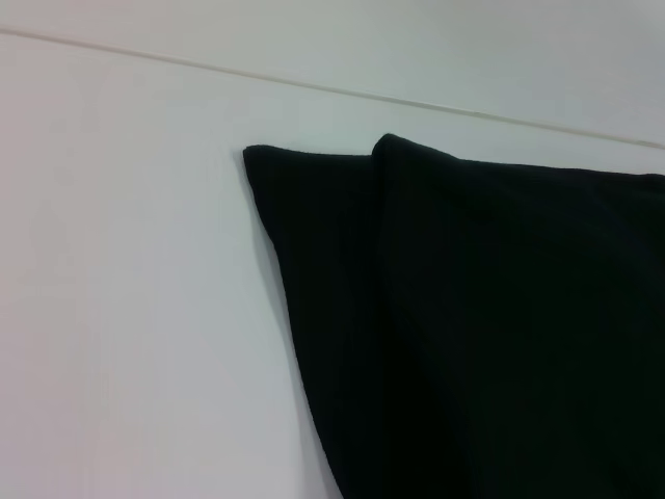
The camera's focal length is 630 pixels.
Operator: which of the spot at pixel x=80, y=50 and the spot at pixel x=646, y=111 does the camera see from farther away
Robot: The spot at pixel x=646, y=111
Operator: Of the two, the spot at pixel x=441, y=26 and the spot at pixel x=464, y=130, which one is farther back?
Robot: The spot at pixel x=441, y=26
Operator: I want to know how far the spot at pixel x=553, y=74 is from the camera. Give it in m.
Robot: 0.466m
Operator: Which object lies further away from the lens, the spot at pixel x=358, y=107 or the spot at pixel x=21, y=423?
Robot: The spot at pixel x=358, y=107
